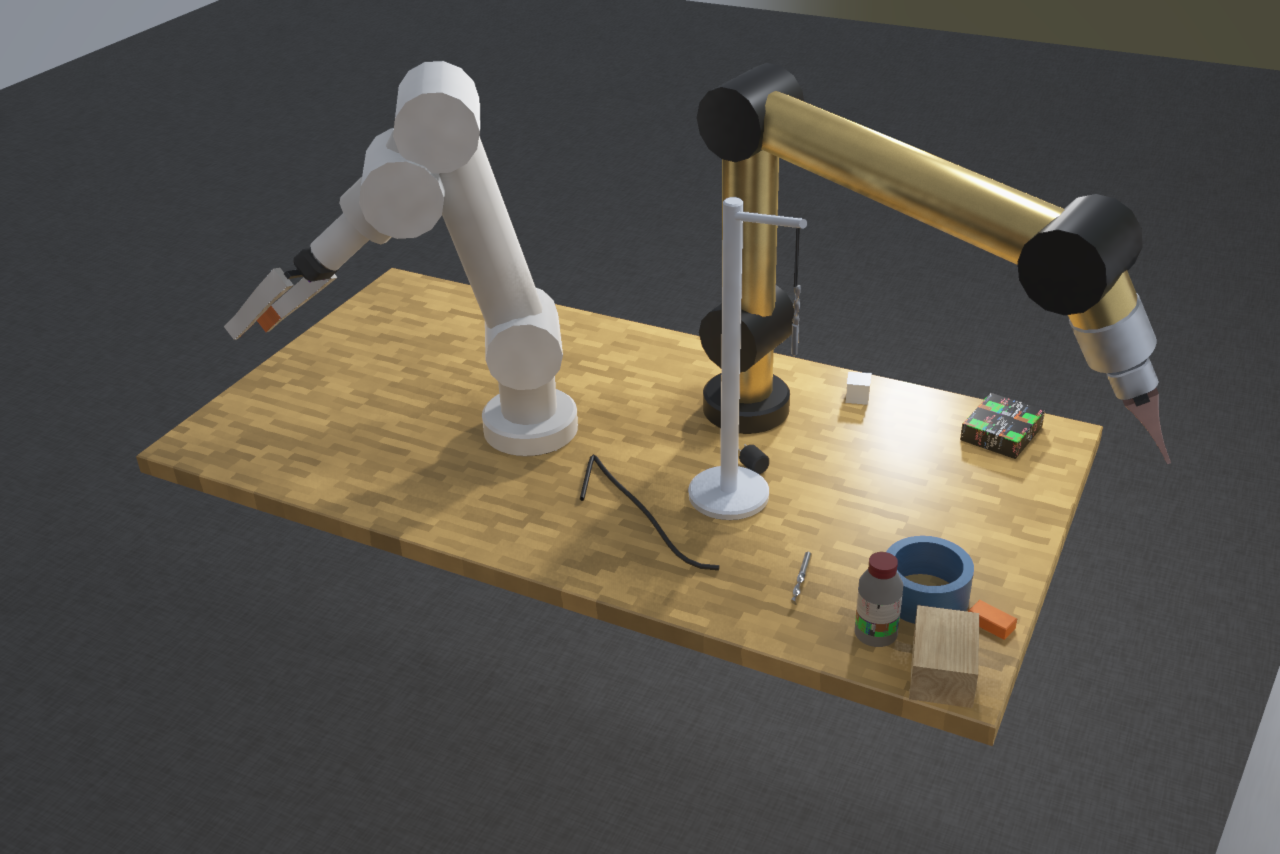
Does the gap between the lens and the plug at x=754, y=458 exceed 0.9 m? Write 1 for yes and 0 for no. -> 1
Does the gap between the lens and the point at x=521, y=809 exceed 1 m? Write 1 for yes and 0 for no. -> 1
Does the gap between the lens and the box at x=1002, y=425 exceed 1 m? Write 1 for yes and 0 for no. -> 1
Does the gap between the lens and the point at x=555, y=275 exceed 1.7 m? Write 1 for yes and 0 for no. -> 1
